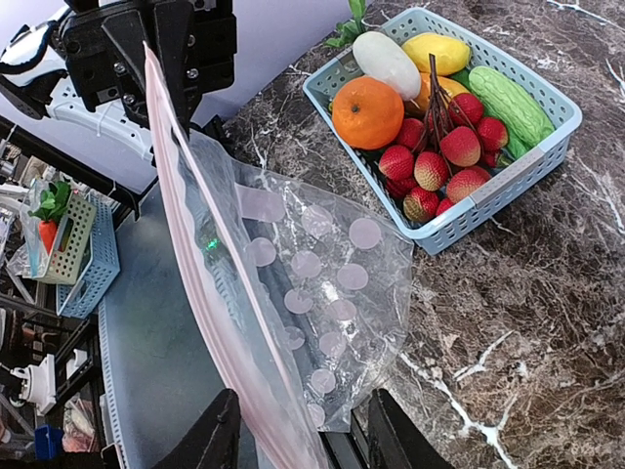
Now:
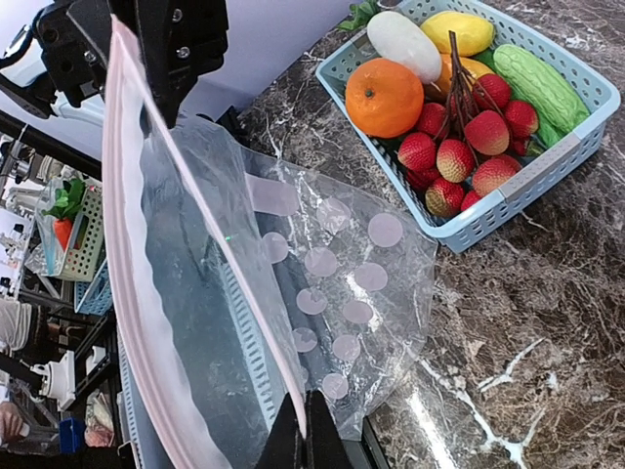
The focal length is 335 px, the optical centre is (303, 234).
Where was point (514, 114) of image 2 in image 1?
[485, 130]
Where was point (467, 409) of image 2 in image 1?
[444, 397]
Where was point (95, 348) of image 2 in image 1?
[76, 351]
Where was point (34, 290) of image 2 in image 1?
[8, 295]
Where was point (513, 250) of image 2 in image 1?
[483, 252]
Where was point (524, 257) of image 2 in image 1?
[494, 258]
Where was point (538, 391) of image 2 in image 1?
[510, 378]
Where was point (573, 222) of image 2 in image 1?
[539, 226]
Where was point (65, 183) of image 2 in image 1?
[51, 185]
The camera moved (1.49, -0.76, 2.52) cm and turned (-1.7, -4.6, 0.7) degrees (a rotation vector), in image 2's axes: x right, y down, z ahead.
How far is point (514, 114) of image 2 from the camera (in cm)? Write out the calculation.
Match in image 1: (485, 130)
Lens distortion: too large to triangulate
Depth ≈ 25.0 cm
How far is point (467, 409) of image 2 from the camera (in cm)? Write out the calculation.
Match in image 1: (444, 397)
Lens distortion: too large to triangulate
Depth ≈ 24.2 cm
